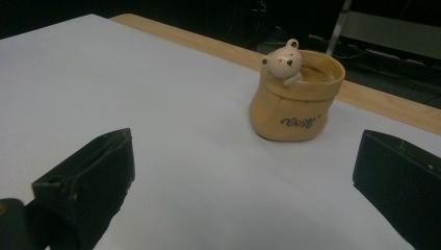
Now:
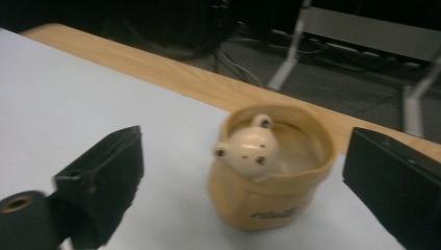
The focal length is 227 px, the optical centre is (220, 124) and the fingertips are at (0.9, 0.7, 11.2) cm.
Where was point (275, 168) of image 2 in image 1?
[299, 76]
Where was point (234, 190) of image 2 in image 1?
[270, 98]
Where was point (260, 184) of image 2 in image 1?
[288, 88]
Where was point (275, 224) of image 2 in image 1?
[298, 136]
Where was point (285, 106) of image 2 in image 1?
[311, 53]
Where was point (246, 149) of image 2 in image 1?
[281, 58]
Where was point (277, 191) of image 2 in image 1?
[299, 96]
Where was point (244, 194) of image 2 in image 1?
[277, 100]
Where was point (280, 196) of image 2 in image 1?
[301, 101]
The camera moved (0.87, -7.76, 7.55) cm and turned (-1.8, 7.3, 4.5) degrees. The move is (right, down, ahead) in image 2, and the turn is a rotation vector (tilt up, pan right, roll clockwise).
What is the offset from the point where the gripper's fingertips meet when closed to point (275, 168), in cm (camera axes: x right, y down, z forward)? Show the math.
In image 1: (299, 76)
Lens distortion: small
Corrected for the turn = (299, 76) rotated by (1.8, -7.3, -4.5) degrees = (264, 65)
Parallax in y = 65 − 168 = -103 px
Pixels from centre = 65 − 124 = -59 px
Depth = (focal length × move down − pixels from centre × move ahead) / parallax = (227 × (-7.76) − (-59) × 7.55) / (-103) = (-1761.52 − (-445.45)) / (-103) = -1316.07 / (-103) = 12.8 cm
Right of the camera = (x − centre x) × depth / focal length = (275 − 220) × 12.8 / 227 = 3.1 cm
Down from the camera = (y − centre y) × depth / focal length = (168 − 124) × 12.8 / 227 = 2.5 cm
Offset = (right, down, depth) − fingertips = (3.1, 2.5, 12.8) − (0.9, 0.7, 11.2) = (2.2, 1.8, 1.6) cm
Between the fingers? no
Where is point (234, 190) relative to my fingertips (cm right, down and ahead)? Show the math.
In image 1: (270, 98)
Lens distortion: small
Corrected for the turn = (270, 98) rotated by (1.8, -7.3, -4.5) degrees = (238, 89)
Parallax in y = 89 − 190 = -101 px
Pixels from centre = 89 − 124 = -35 px
Depth = (focal length × move down − pixels from centre × move ahead) / parallax = (227 × (-7.76) − (-35) × 7.55) / (-101) = (-1761.52 − (-264.25)) / (-101) = -1497.27 / (-101) = 14.8 cm
Right of the camera = (x − centre x) × depth / focal length = (234 − 220) × 14.8 / 227 = 0.9 cm
Down from the camera = (y − centre y) × depth / focal length = (190 − 124) × 14.8 / 227 = 4.3 cm
Offset = (right, down, depth) − fingertips = (0.9, 4.3, 14.8) − (0.9, 0.7, 11.2) = (0.0, 3.6, 3.6) cm
Between the fingers? no
